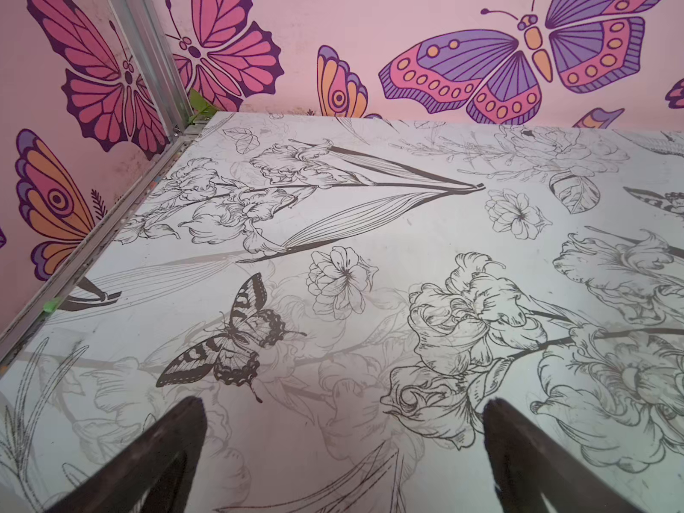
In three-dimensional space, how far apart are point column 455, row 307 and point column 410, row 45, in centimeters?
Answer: ~31.2 cm
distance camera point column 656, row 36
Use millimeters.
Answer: ~315 mm
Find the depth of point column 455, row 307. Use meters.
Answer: ~0.206 m
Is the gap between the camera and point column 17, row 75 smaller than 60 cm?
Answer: Yes
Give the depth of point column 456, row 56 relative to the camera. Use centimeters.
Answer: ~35.0 cm
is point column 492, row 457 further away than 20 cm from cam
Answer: No
